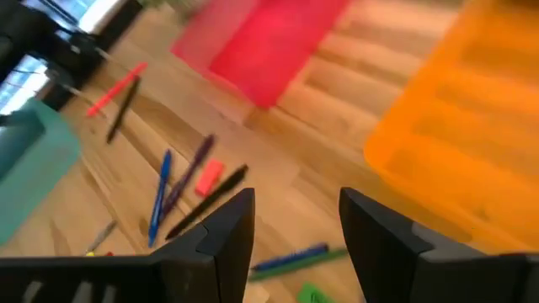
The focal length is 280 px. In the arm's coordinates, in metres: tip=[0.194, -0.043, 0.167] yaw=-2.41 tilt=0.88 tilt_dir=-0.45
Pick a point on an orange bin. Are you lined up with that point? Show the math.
Orange bin: pixel (451, 151)
Spot straight below the gripper: (367, 245)
Offset right in the picture ≈ 0.090 m
Offset up in the picture ≈ 0.084 m
Picture right, in the arm's axes = (cos(yaw), sin(yaw)) = (cos(-2.41), sin(-2.41)) = (-0.744, -0.668)
Picture up, in the arm's axes = (-sin(yaw), cos(yaw)) = (0.668, -0.744)
Move = offset right · picture right + offset up · picture up = 0.090 · (-0.744, -0.668) + 0.084 · (0.668, -0.744) = (-0.011, -0.123) m
Target = tip + move = (0.194, -0.043) + (-0.011, -0.123) = (0.183, -0.166) m
Length of the move = √((-0.011)² + (-0.123)²) = 0.123 m
Lined up (within 0.02 m)? 0.123 ≥ 0.02, so no
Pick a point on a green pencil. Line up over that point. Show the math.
Green pencil: pixel (339, 252)
Spot straight below the gripper: (367, 245)
Offset right in the picture ≈ -0.027 m
Offset up in the picture ≈ -0.005 m
Picture right, in the arm's axes = (cos(yaw), sin(yaw)) = (cos(-2.41), sin(-2.41)) = (-0.744, -0.668)
Picture up, in the arm's axes = (-sin(yaw), cos(yaw)) = (0.668, -0.744)
Move = offset right · picture right + offset up · picture up = -0.027 · (-0.744, -0.668) + (-0.005) · (0.668, -0.744) = (0.017, 0.022) m
Target = tip + move = (0.194, -0.043) + (0.017, 0.022) = (0.211, -0.021) m
Length of the move = √(0.017² + 0.022²) = 0.028 m
Lined up before moving (within 0.02 m)? 0.028 ≥ 0.02, so no
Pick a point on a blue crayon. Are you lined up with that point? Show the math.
Blue crayon: pixel (321, 248)
Spot straight below the gripper: (367, 245)
Offset right in the picture ≈ -0.045 m
Offset up in the picture ≈ -0.001 m
Picture right, in the arm's axes = (cos(yaw), sin(yaw)) = (cos(-2.41), sin(-2.41)) = (-0.744, -0.668)
Picture up, in the arm's axes = (-sin(yaw), cos(yaw)) = (0.668, -0.744)
Move = offset right · picture right + offset up · picture up = -0.045 · (-0.744, -0.668) + (-0.001) · (0.668, -0.744) = (0.033, 0.031) m
Target = tip + move = (0.194, -0.043) + (0.033, 0.031) = (0.227, -0.012) m
Length of the move = √(0.033² + 0.031²) = 0.045 m
Lined up (within 0.02 m)? 0.045 ≥ 0.02, so no
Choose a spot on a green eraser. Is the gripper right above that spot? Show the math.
Green eraser: pixel (309, 289)
Spot straight below the gripper: (367, 245)
Offset right in the picture ≈ -0.060 m
Offset up in the picture ≈ -0.039 m
Picture right, in the arm's axes = (cos(yaw), sin(yaw)) = (cos(-2.41), sin(-2.41)) = (-0.744, -0.668)
Picture up, in the arm's axes = (-sin(yaw), cos(yaw)) = (0.668, -0.744)
Move = offset right · picture right + offset up · picture up = -0.060 · (-0.744, -0.668) + (-0.039) · (0.668, -0.744) = (0.019, 0.069) m
Target = tip + move = (0.194, -0.043) + (0.019, 0.069) = (0.213, 0.026) m
Length of the move = √(0.019² + 0.069²) = 0.072 m
Lined up (within 0.02 m)? 0.072 ≥ 0.02, so no
